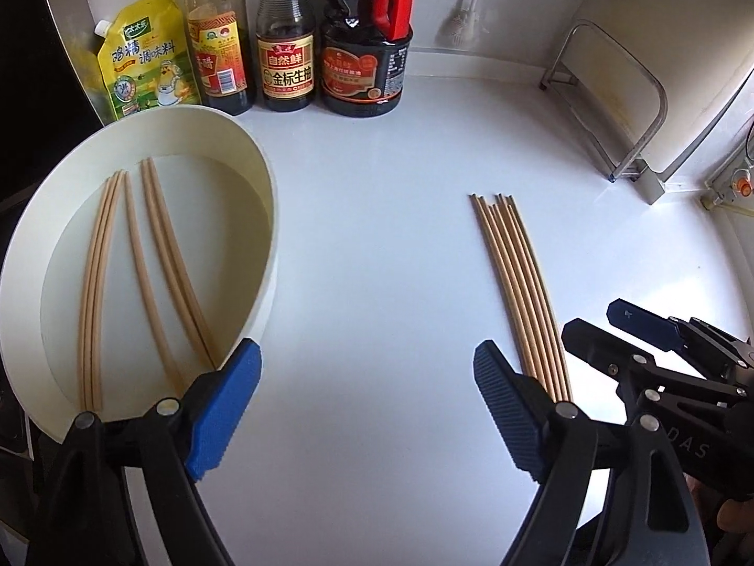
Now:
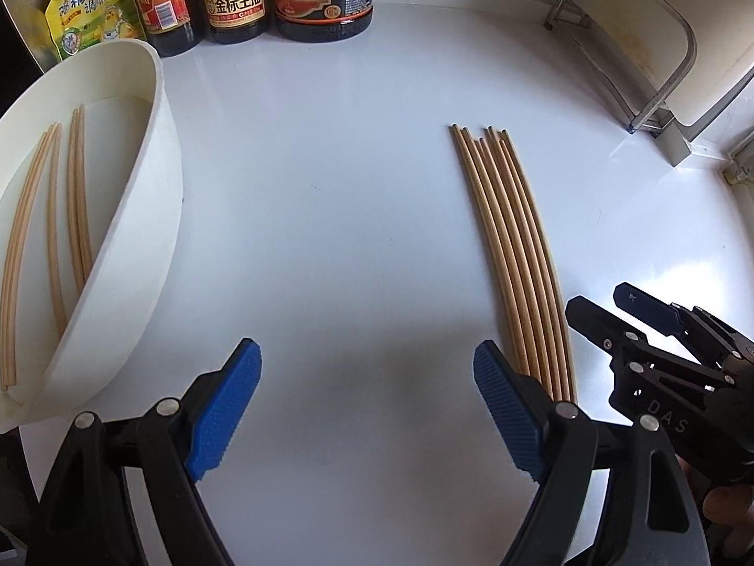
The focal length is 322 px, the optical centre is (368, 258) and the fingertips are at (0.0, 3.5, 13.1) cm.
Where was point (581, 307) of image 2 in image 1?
[580, 330]
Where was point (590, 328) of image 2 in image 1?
[592, 354]
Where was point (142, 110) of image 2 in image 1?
[218, 169]
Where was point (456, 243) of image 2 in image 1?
[476, 294]
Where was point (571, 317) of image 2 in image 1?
[570, 342]
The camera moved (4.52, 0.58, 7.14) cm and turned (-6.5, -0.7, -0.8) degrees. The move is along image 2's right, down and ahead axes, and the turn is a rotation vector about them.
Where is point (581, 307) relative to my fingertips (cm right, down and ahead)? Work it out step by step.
Match in image 1: (580, 330)
Lens distortion: too large to triangulate
Depth by eye ≈ 14.3 cm
Right of the camera ≈ 11.4 cm
Down from the camera ≈ 2.7 cm
Offset = (right, down, depth) - fingertips = (11.4, 2.7, 14.3) - (0.0, 3.5, 13.1) = (11.4, -0.8, 1.2) cm
Between the fingers? no
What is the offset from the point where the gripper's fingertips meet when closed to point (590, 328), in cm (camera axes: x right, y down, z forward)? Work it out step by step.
Match in image 1: (592, 354)
Lens distortion: too large to triangulate
Depth by eye ≈ 13.3 cm
Right of the camera ≈ 11.3 cm
Down from the camera ≈ 3.6 cm
Offset = (right, down, depth) - fingertips = (11.3, 3.6, 13.3) - (0.0, 3.5, 13.1) = (11.3, 0.1, 0.2) cm
Between the fingers? no
